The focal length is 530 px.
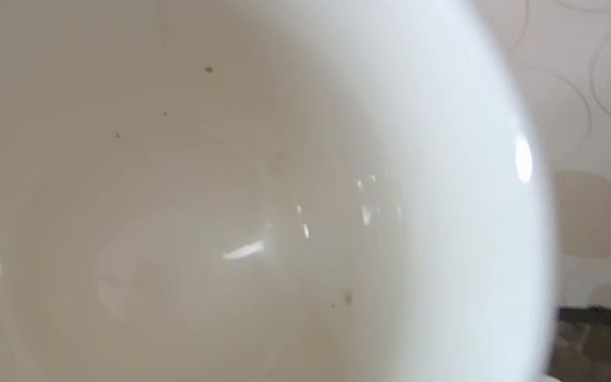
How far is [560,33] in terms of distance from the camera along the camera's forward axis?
48.3 centimetres

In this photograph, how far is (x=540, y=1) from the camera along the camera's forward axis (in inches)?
18.71

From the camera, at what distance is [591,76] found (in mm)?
492

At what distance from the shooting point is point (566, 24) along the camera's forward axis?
1.559 ft

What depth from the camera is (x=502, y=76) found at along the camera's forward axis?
58 millimetres

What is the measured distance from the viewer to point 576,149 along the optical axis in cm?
54.0

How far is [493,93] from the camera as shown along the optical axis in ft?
0.19

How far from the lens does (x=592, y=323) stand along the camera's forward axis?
1.954ft

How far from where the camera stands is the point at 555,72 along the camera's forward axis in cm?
50.5
